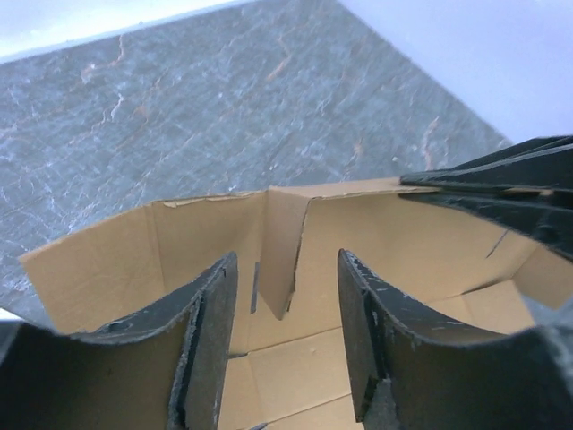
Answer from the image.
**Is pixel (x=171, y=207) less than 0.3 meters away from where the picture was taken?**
yep

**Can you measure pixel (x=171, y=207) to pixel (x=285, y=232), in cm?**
Around 6.2 centimeters, point to point.

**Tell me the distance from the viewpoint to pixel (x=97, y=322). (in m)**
I'd say 0.187 meters.

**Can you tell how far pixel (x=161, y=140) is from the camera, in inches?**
About 16.1 inches from the camera.

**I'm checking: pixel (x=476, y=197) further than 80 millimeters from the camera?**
yep

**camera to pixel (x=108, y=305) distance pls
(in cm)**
It's about 19.0 centimeters away.

